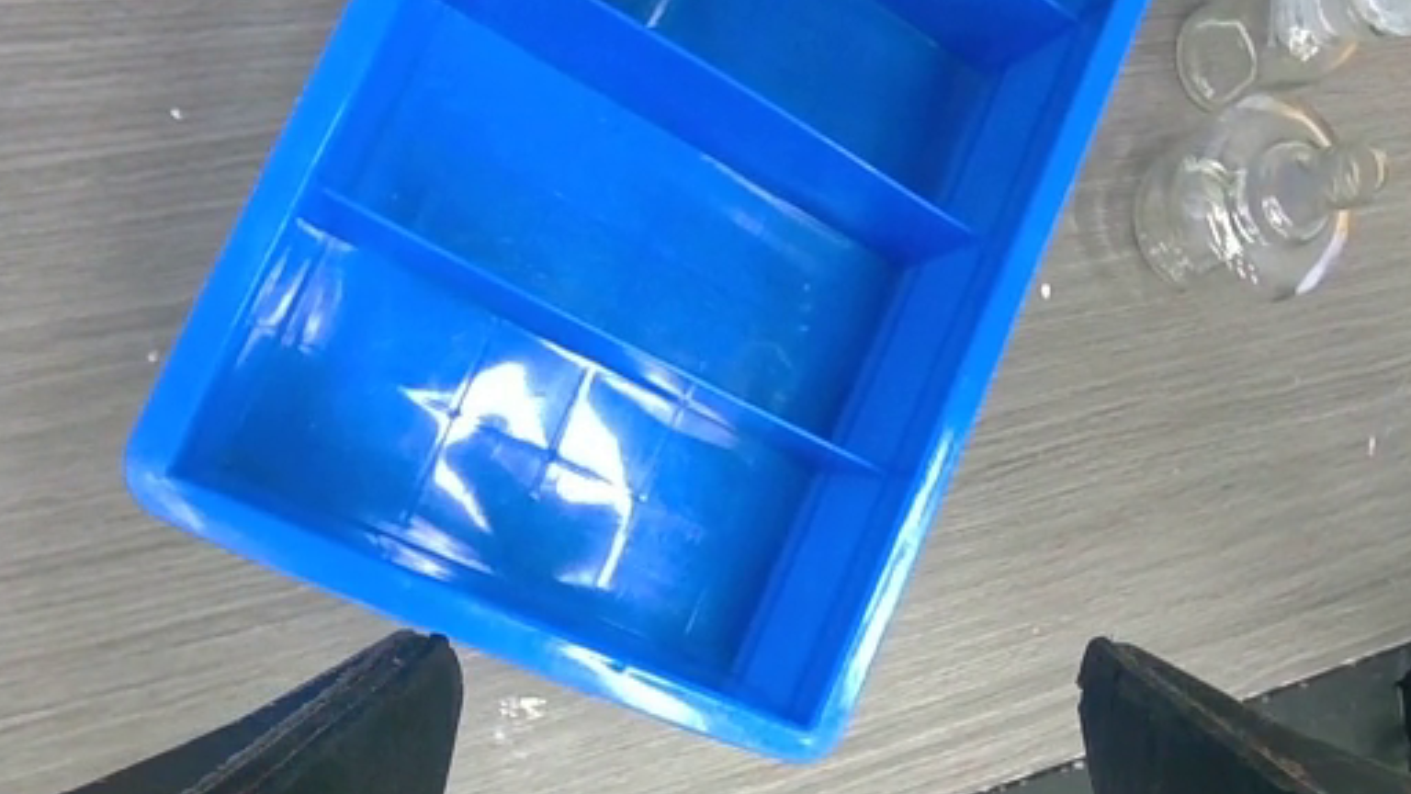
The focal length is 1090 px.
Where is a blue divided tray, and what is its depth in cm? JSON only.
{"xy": [588, 348], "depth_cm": 34.0}
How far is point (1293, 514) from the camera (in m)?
0.479
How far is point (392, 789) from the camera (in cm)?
12.3
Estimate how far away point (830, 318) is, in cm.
39.4
